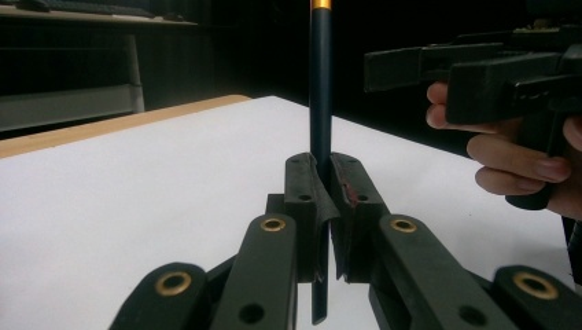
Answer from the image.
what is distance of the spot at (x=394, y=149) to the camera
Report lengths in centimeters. 45.9 cm
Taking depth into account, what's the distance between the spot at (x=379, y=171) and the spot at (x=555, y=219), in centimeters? 19.8 cm
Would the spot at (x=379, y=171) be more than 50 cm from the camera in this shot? no
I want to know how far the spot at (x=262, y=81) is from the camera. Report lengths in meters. 1.562 m
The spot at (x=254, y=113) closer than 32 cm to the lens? no
